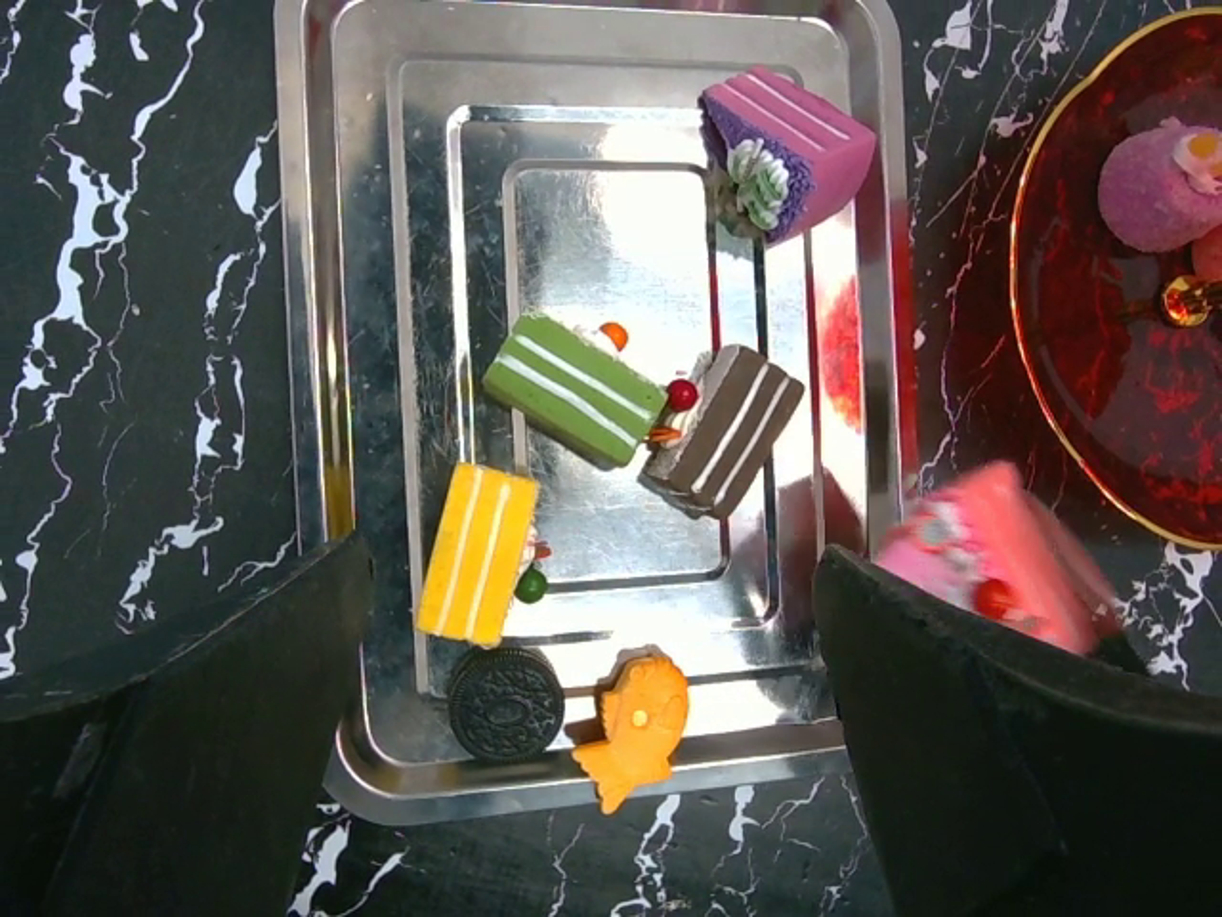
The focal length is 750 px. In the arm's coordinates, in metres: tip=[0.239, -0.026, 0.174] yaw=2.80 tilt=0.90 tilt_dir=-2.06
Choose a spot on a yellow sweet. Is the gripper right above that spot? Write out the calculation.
Yellow sweet: pixel (489, 505)
Spot straight below the gripper: (531, 519)
Error right in the picture ≈ -0.015 m
Error up in the picture ≈ 0.005 m
Picture right, in the arm's axes = (cos(yaw), sin(yaw)) = (cos(2.80), sin(2.80)) = (-0.942, 0.335)
Picture up, in the arm's axes = (-sin(yaw), cos(yaw)) = (-0.335, -0.942)
Move = error right × picture right + error up × picture up = -0.015 × (-0.942, 0.335) + 0.005 × (-0.335, -0.942) = (0.012, -0.010) m
New position = tip + move = (0.239, -0.026) + (0.012, -0.010) = (0.251, -0.036) m
Distance to move = √(0.012² + (-0.010)²) = 0.016 m
Lined up (within 0.02 m)? 0.016 < 0.02, so yes
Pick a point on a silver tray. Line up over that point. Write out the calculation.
Silver tray: pixel (493, 161)
Spot straight below the gripper: (531, 519)
Error right in the picture ≈ -0.013 m
Error up in the picture ≈ 0.144 m
Picture right, in the arm's axes = (cos(yaw), sin(yaw)) = (cos(2.80), sin(2.80)) = (-0.942, 0.335)
Picture up, in the arm's axes = (-sin(yaw), cos(yaw)) = (-0.335, -0.942)
Move = error right × picture right + error up × picture up = -0.013 × (-0.942, 0.335) + 0.144 × (-0.335, -0.942) = (-0.036, -0.140) m
New position = tip + move = (0.239, -0.026) + (-0.036, -0.140) = (0.203, -0.166) m
Distance to move = √((-0.036)² + (-0.140)²) = 0.145 m
Lined up before moving (within 0.02 m)? 0.145 ≥ 0.02, so no
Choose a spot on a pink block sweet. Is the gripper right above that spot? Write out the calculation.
Pink block sweet: pixel (804, 153)
Spot straight below the gripper: (531, 519)
Error right in the picture ≈ 0.098 m
Error up in the picture ≈ 0.133 m
Picture right, in the arm's axes = (cos(yaw), sin(yaw)) = (cos(2.80), sin(2.80)) = (-0.942, 0.335)
Picture up, in the arm's axes = (-sin(yaw), cos(yaw)) = (-0.335, -0.942)
Move = error right × picture right + error up × picture up = 0.098 × (-0.942, 0.335) + 0.133 × (-0.335, -0.942) = (-0.137, -0.092) m
New position = tip + move = (0.239, -0.026) + (-0.137, -0.092) = (0.102, -0.118) m
Distance to move = √((-0.137)² + (-0.092)²) = 0.165 m
Lined up (within 0.02 m)? 0.165 ≥ 0.02, so no
